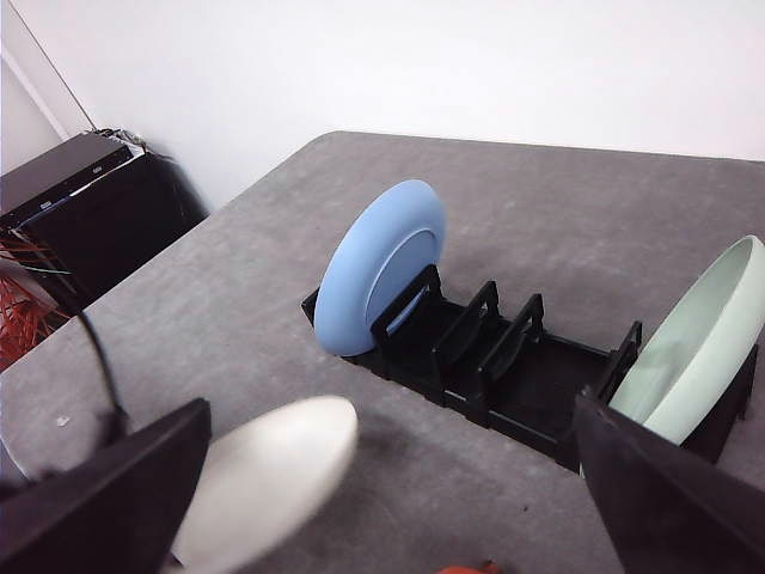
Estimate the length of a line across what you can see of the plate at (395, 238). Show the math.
Actual size ~ 18.4 cm
Opposite edges: (320, 342), (433, 191)
Apparent size = sqrt((433 - 320)**2 + (342 - 191)**2) = 189 px
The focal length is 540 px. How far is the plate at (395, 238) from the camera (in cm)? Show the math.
Depth = focal length * actual size / apparent size = 540 * 18.4 / 189 = 52.6 cm
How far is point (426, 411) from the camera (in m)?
0.53
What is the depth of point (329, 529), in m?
0.47
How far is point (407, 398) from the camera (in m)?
0.55
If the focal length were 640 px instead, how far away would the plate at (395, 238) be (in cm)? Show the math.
Depth = focal length * actual size / apparent size = 640 * 18.4 / 189 = 62.3 cm
